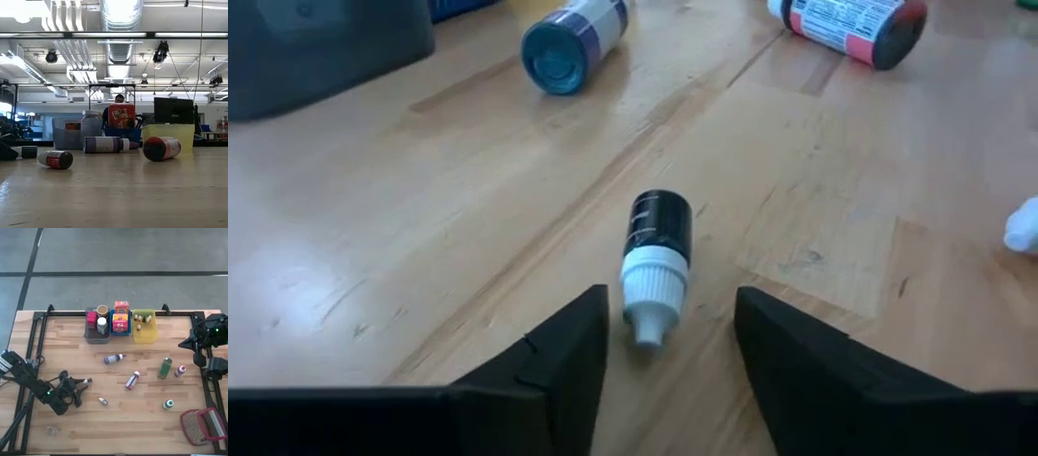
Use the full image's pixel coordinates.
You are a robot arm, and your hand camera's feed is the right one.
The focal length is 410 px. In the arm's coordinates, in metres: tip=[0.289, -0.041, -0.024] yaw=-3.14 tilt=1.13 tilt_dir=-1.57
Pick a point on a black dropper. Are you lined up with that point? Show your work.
Black dropper: pixel (657, 255)
Going straight down, the gripper lands at: (673, 301)
Offset right in the picture ≈ -0.005 m
Offset up in the picture ≈ 0.006 m
Picture right, in the arm's axes = (cos(yaw), sin(yaw)) = (cos(-3.14), sin(-3.14)) = (-1.000, -0.002)
Picture up, in the arm's axes = (-sin(yaw), cos(yaw)) = (0.002, -1.000)
Move = offset right × picture right + offset up × picture up = -0.005 × (-1.000, -0.002) + 0.006 × (0.002, -1.000) = (0.005, -0.006) m
Goal = tip + move = (0.289, -0.041) + (0.005, -0.006) = (0.294, -0.047) m
Distance to move = √(0.005² + (-0.006)²) = 0.008 m
Lined up (within 0.02 m)? 0.008 < 0.02, so yes
